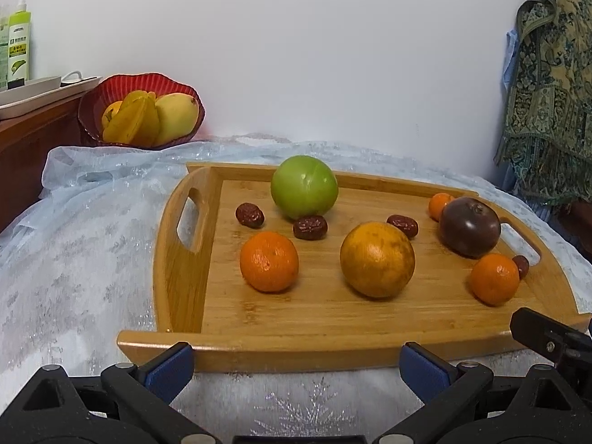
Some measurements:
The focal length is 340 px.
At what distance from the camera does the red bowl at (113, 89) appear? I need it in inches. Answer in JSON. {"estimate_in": 19}
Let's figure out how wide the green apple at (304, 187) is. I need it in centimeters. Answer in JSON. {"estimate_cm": 6}
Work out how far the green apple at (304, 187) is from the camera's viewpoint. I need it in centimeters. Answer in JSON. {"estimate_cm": 28}
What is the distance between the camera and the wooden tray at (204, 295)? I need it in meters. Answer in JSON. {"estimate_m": 0.22}
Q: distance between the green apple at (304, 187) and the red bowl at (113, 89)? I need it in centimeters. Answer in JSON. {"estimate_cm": 48}
